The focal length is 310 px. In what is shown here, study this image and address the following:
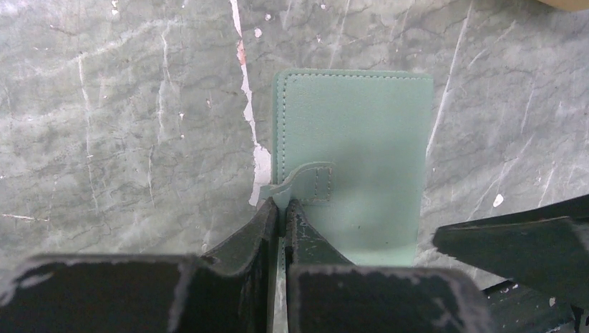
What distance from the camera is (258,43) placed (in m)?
0.146

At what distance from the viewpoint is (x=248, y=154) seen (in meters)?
0.155

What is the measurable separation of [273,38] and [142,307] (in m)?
0.139

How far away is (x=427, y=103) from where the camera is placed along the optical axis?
15.4 centimetres

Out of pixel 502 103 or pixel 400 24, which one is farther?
pixel 502 103

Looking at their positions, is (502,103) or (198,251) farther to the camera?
(502,103)

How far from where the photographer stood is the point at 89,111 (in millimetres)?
129

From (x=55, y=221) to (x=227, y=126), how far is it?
0.085 metres

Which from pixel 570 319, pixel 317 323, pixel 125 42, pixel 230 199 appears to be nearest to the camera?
pixel 317 323

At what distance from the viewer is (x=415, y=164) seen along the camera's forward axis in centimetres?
15.8

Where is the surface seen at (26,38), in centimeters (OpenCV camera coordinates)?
(-10.2, -4.9, 11.8)

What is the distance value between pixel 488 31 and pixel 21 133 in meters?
0.249

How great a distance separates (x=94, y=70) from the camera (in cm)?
12.7

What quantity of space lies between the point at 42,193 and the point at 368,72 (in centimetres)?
15.3

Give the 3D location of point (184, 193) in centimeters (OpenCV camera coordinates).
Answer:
(-5.3, 1.3, 14.8)

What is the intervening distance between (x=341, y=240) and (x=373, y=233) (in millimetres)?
18

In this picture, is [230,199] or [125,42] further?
[230,199]

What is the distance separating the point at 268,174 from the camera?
0.525ft

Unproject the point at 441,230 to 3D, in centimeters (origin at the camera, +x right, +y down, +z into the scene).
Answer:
(6.6, 2.9, 13.7)

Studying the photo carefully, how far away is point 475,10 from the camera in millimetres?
183

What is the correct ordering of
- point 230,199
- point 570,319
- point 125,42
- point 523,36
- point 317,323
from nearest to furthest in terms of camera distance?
point 317,323 → point 125,42 → point 230,199 → point 523,36 → point 570,319

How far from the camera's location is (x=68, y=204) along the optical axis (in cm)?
13.3

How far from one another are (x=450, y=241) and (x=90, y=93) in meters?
0.168
